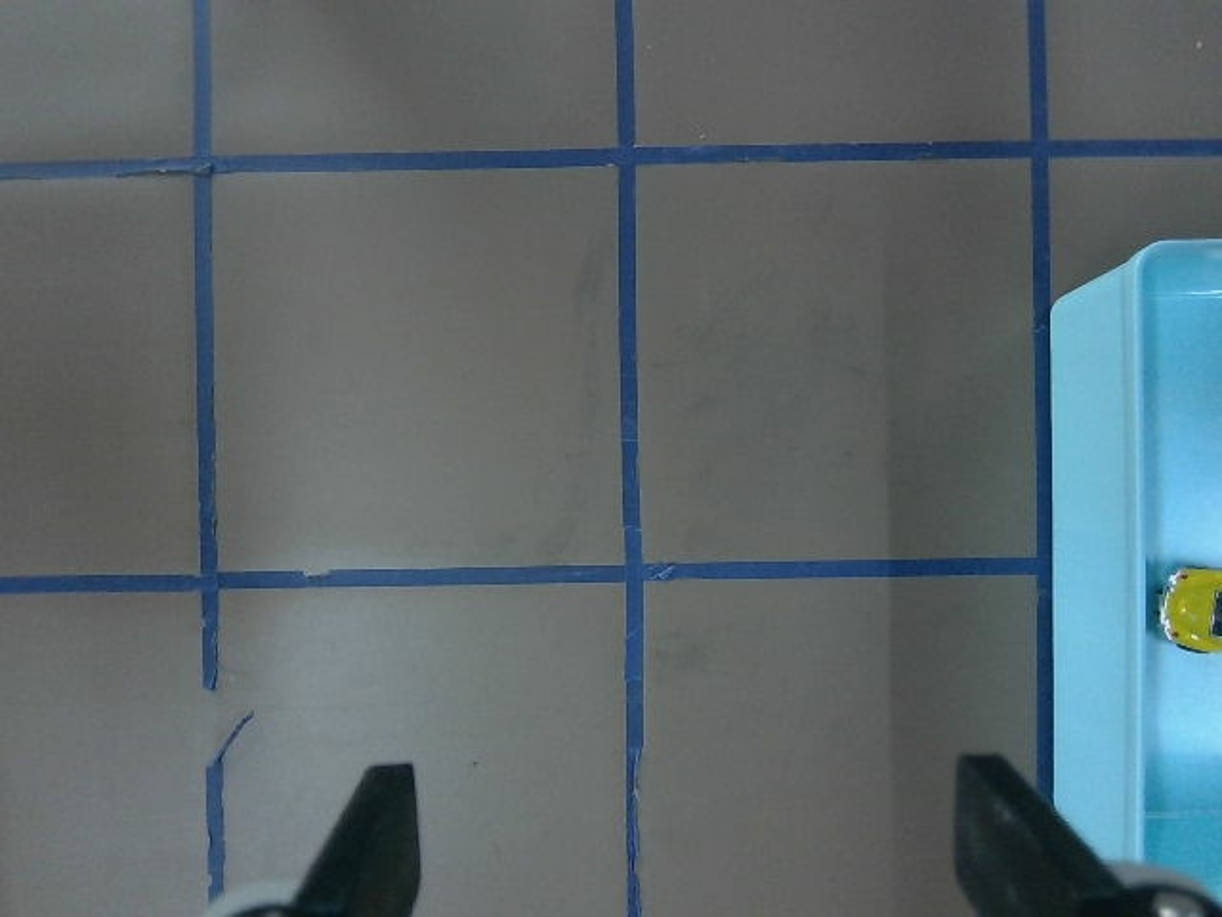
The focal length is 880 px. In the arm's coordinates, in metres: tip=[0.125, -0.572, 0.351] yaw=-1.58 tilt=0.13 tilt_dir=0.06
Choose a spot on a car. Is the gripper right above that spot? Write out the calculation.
Car: at (1190, 606)
Spot straight below the gripper: (644, 582)
Offset right in the picture ≈ 0.302 m
Offset up in the picture ≈ -0.015 m
Picture right, in the arm's axes = (cos(yaw), sin(yaw)) = (cos(-1.58), sin(-1.58)) = (-0.009, -1.000)
Picture up, in the arm's axes = (-sin(yaw), cos(yaw)) = (1.000, -0.009)
Move = offset right × picture right + offset up × picture up = 0.302 × (-0.009, -1.000) + (-0.015) × (1.000, -0.009) = (-0.018, -0.302) m
New position = tip + move = (0.125, -0.572) + (-0.018, -0.302) = (0.107, -0.874) m
Distance to move = √((-0.018)² + (-0.302)²) = 0.303 m
Lined up (within 0.02 m)? 0.303 ≥ 0.02, so no
